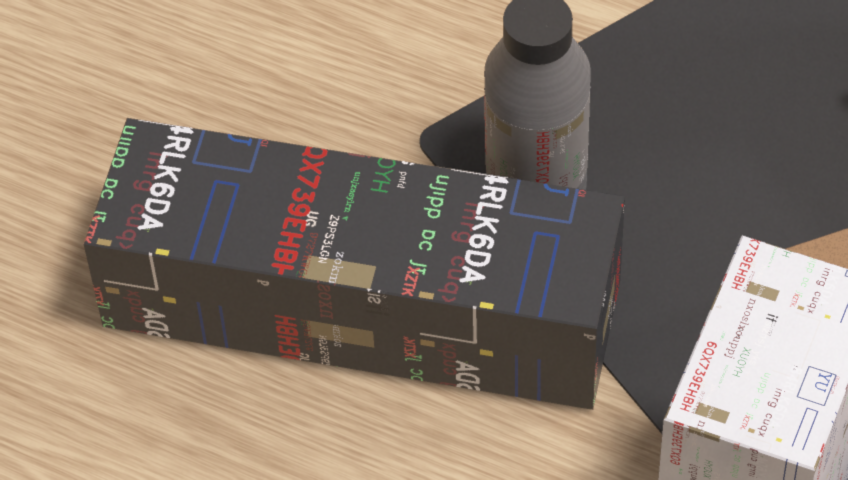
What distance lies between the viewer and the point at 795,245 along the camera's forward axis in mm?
1210

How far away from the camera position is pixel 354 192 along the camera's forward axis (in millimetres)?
1199

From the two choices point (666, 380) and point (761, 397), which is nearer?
point (761, 397)

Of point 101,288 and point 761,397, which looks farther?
point 101,288

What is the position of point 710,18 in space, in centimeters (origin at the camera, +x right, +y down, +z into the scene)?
(13.9, -10.7, 133.4)

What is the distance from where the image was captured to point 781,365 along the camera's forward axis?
3.422 feet

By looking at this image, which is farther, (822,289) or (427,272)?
(427,272)

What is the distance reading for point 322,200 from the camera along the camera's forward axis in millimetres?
1197

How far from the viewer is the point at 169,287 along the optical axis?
1203 mm

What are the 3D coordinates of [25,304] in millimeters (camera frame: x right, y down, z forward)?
(-182, 29, 1256)

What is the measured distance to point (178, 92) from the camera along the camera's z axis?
52.04 inches

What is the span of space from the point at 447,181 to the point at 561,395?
0.106 meters

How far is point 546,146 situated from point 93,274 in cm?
20.8

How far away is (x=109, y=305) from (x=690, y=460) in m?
0.305

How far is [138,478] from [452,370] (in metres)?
0.145

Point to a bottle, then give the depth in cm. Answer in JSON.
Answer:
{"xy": [537, 97], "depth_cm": 119.7}

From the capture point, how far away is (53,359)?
123.9cm

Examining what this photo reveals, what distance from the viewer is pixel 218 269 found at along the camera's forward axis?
1182 millimetres
